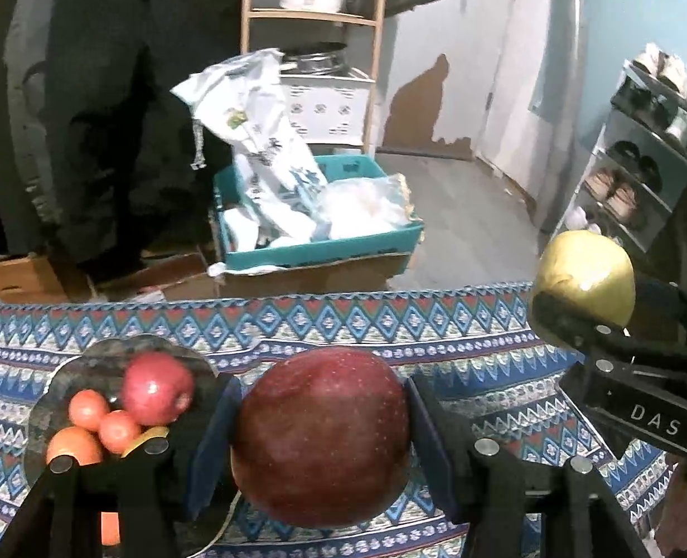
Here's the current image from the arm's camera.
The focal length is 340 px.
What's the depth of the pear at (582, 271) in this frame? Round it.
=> roughly 6 in
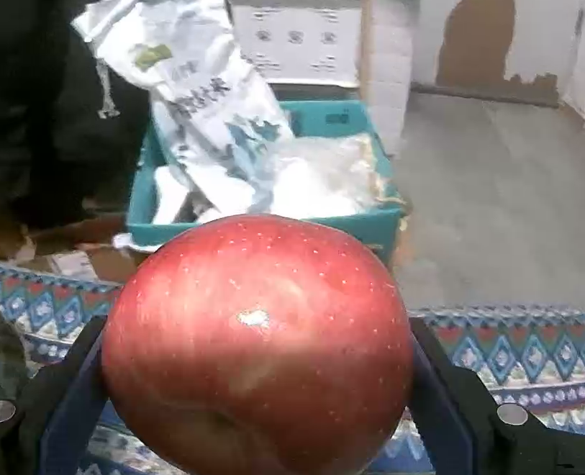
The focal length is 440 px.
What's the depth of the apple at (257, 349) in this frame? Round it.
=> roughly 3 in
